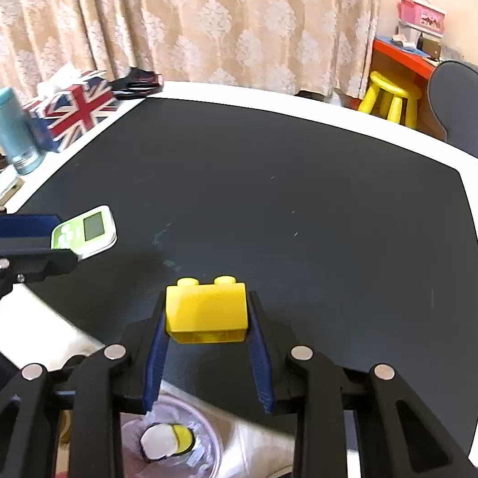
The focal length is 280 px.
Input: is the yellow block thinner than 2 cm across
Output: no
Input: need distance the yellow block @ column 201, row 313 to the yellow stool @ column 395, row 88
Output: The 3D distance between the yellow block @ column 201, row 313 and the yellow stool @ column 395, row 88 comes to 142.7 cm.
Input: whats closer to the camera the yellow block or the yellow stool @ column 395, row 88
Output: Of the yellow block and the yellow stool @ column 395, row 88, nearest the camera position is the yellow block.
